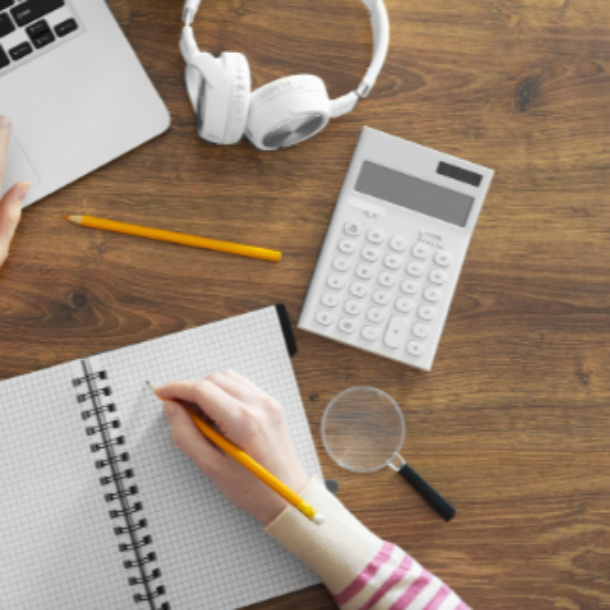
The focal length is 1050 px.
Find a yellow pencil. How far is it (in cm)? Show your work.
Pixel: (175, 237)
Opposite edges: (62, 216), (278, 258)
Apparent span = √((278 − 62)² + (258 − 216)²) = 220 px
Physical span ≈ 17.4 cm
Depth = focal length × physical span / apparent span = 1050 × 17.4 / 220 = 83.0 cm
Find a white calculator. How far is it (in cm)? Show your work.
Pixel: (395, 248)
Opposite edges: (363, 348), (427, 149)
Apparent span = √((427 − 363)² + (348 − 149)²) = 209 px
Physical span ≈ 16.7 cm
Depth = focal length × physical span / apparent span = 1050 × 16.7 / 209 = 83.9 cm
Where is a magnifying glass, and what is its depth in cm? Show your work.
Pixel: (374, 440)
Opposite edges: (335, 396), (451, 518)
Apparent span = √((451 − 335)² + (518 − 396)²) = 168 px
Physical span ≈ 13.3 cm
Depth = focal length × physical span / apparent span = 1050 × 13.3 / 168 = 83.1 cm
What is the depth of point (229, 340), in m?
0.821
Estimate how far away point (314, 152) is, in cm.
85.0
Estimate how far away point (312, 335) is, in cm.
83.1
